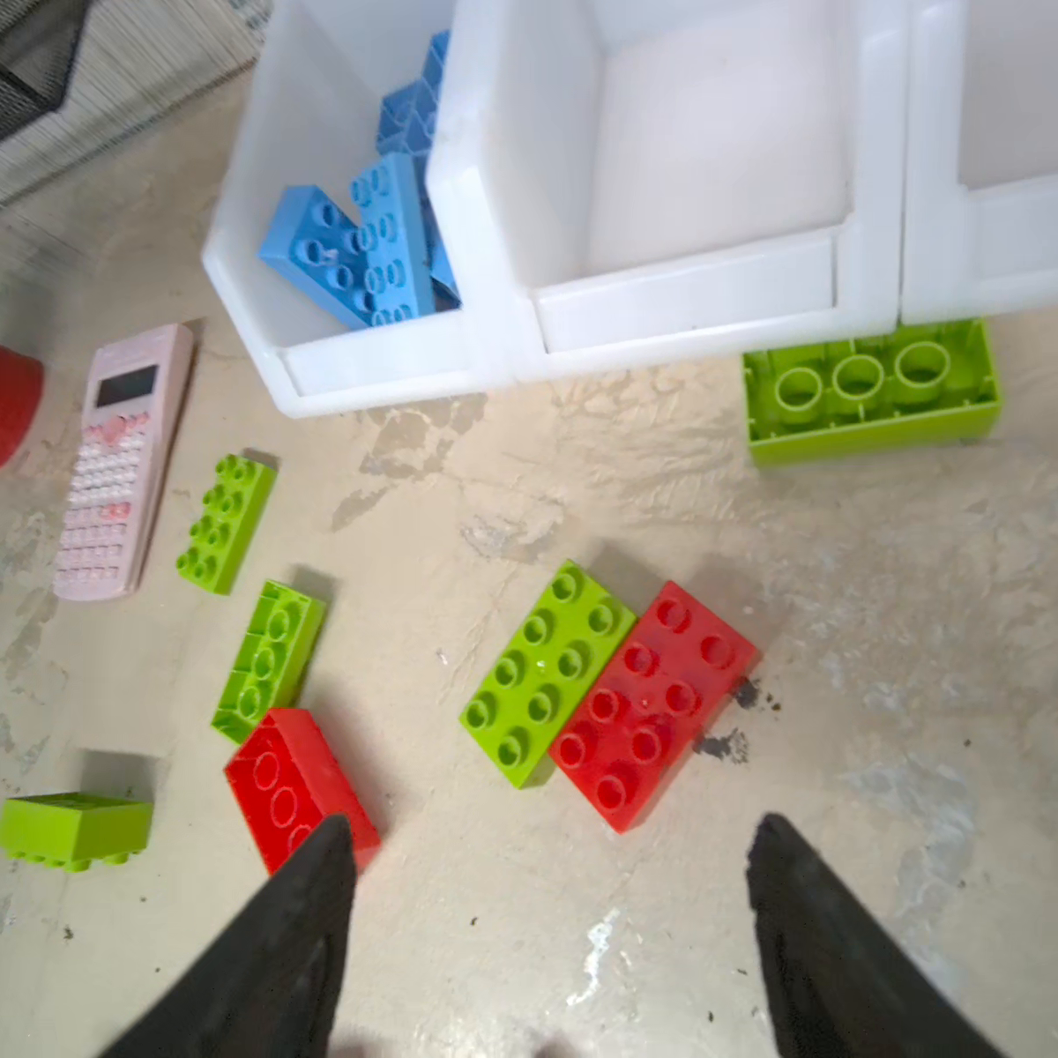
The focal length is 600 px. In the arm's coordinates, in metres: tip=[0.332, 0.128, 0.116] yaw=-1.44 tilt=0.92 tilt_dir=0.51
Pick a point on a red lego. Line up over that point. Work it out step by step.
Red lego: at (682, 659)
Spot straight below the gripper: (695, 816)
Error right in the image: about 0.005 m (measured in the arm's xy plane; from this camera angle, the point appears left of the landing spot)
Error up in the image: about 0.041 m
Image right, in the arm's axes = (cos(yaw), sin(yaw)) = (cos(-1.44), sin(-1.44)) = (0.130, -0.991)
Image up, in the arm's axes = (-sin(yaw), cos(yaw)) = (0.991, 0.130)
Move = error right * image right + error up * image up = 0.005 * (0.130, -0.991) + 0.041 * (0.991, 0.130) = (0.041, 0.000) m
Target = tip + move = (0.332, 0.128) + (0.041, 0.000) = (0.373, 0.128) m
Length of the move = sqrt(0.041^2 + 0.000^2) = 0.041 m
Lined up before the move (within 0.02 m)? 0.041 >= 0.02, so no
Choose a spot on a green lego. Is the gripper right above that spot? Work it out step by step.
Green lego: at (894, 391)
Spot straight below the gripper: (695, 816)
Error right in the image: about 0.073 m
Error up in the image: about 0.107 m
Image right, in the arm's axes = (cos(yaw), sin(yaw)) = (cos(-1.44), sin(-1.44)) = (0.130, -0.991)
Image up, in the arm's axes = (-sin(yaw), cos(yaw)) = (0.991, 0.130)
Move = error right * image right + error up * image up = 0.073 * (0.130, -0.991) + 0.107 * (0.991, 0.130) = (0.116, -0.058) m
Target = tip + move = (0.332, 0.128) + (0.116, -0.058) = (0.448, 0.070) m
Length of the move = sqrt(0.116^2 + (-0.058)^2) = 0.130 m
Lined up (within 0.02 m)? 0.130 >= 0.02, so no
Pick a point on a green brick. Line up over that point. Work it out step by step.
Green brick: at (236, 497)
Spot straight below the gripper: (695, 816)
Error right in the image: about -0.212 m
Error up in the image: about 0.132 m
Image right, in the arm's axes = (cos(yaw), sin(yaw)) = (cos(-1.44), sin(-1.44)) = (0.130, -0.991)
Image up, in the arm's axes = (-sin(yaw), cos(yaw)) = (0.991, 0.130)
Move = error right * image right + error up * image up = -0.212 * (0.130, -0.991) + 0.132 * (0.991, 0.130) = (0.103, 0.227) m
Target = tip + move = (0.332, 0.128) + (0.103, 0.227) = (0.435, 0.355) m
Length of the move = sqrt(0.103^2 + 0.227^2) = 0.249 m
Lined up before the move (within 0.02 m)? 0.249 >= 0.02, so no
